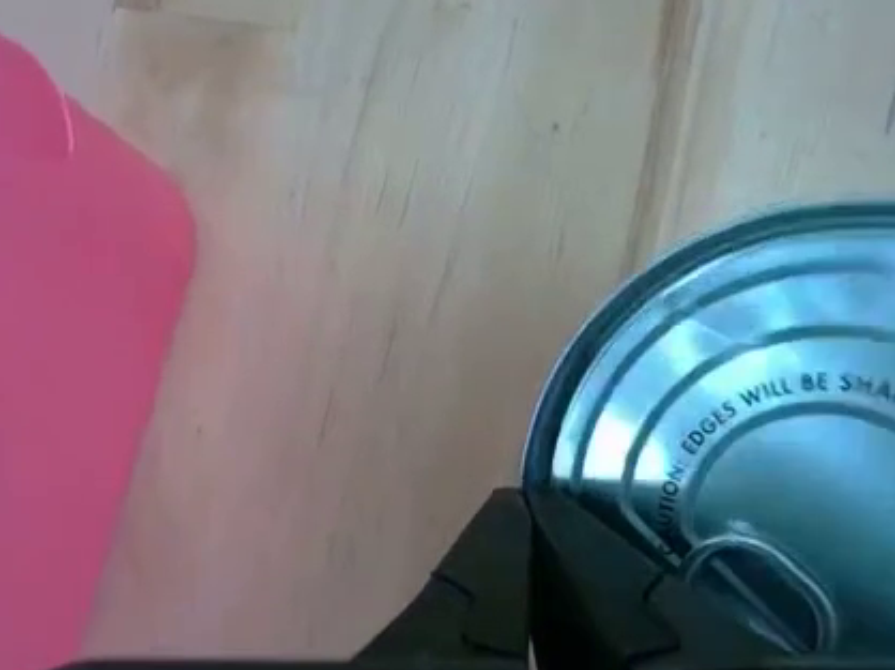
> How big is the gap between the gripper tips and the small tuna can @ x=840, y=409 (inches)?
2.0 inches from the fingertips.
